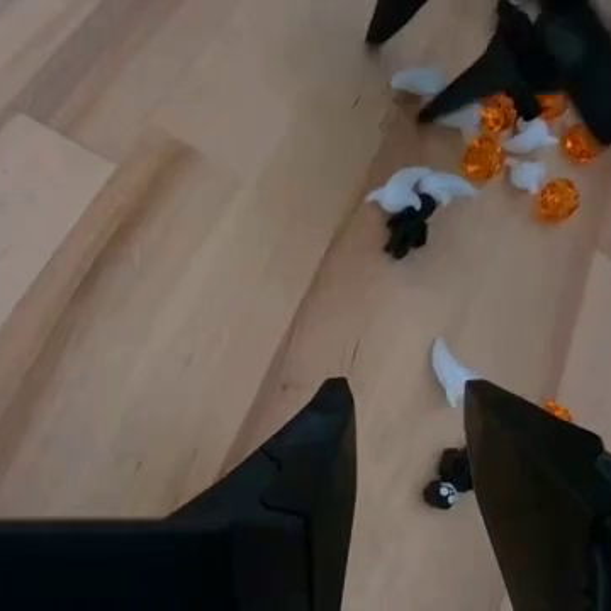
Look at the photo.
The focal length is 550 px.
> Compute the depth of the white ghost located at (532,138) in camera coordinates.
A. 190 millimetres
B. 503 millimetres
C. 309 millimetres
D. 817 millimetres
C
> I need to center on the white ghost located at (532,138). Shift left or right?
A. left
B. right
B
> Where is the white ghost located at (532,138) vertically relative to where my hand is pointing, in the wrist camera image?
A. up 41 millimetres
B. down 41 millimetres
A
